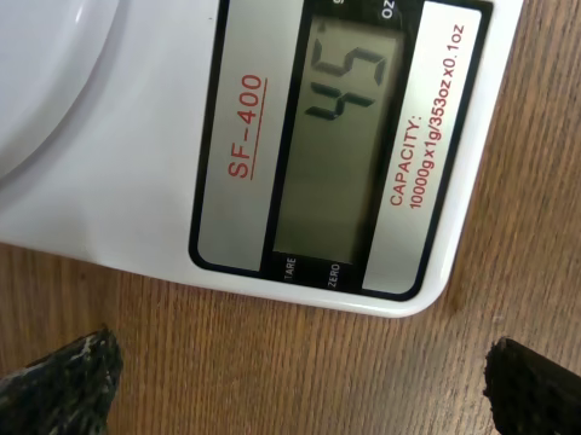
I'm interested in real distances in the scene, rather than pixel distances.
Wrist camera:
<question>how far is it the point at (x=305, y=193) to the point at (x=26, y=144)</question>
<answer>5.9 cm.</answer>
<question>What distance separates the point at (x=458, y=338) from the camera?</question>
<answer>10.9 cm.</answer>
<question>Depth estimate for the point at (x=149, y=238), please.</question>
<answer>9.4 cm.</answer>
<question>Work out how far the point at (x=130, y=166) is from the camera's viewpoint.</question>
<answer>9.1 cm.</answer>
